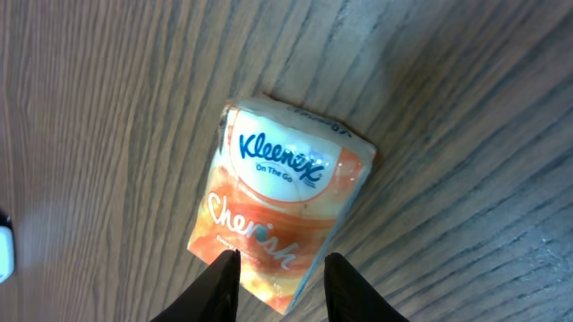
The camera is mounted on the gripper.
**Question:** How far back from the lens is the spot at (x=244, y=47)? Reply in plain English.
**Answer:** 11.4 centimeters or so.

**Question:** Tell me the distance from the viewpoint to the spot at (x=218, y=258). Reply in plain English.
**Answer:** The spot at (x=218, y=258) sits about 8.5 centimeters away.

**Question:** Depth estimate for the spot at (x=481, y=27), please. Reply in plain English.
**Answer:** Roughly 8.4 centimeters.

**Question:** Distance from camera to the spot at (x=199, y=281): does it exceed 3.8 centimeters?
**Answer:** Yes.

